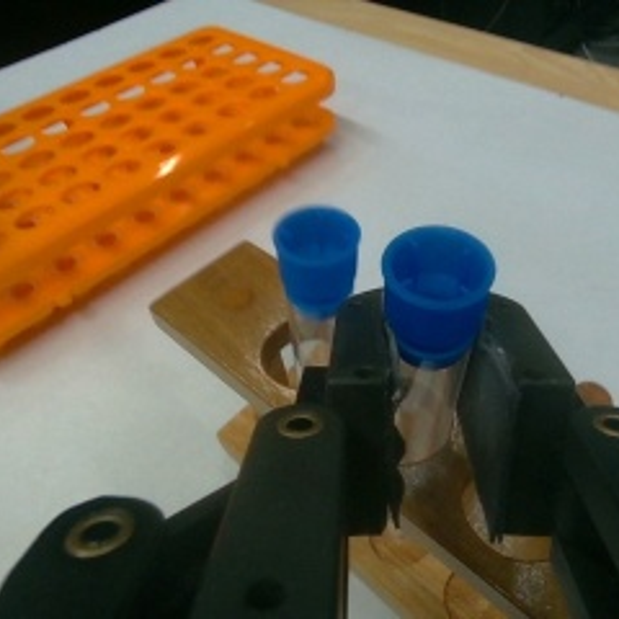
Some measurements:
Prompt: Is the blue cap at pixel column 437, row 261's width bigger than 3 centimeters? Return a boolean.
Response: false

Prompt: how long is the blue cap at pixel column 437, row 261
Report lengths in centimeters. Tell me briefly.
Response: About 2 centimeters, I think.

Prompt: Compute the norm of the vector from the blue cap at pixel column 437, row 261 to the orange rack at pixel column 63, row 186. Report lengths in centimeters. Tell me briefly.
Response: Best guess: 25 centimeters.

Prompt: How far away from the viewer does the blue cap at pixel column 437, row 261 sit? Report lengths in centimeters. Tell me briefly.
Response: Close to 7 centimeters.

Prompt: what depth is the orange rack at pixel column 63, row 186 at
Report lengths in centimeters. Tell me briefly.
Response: Around 26 centimeters.

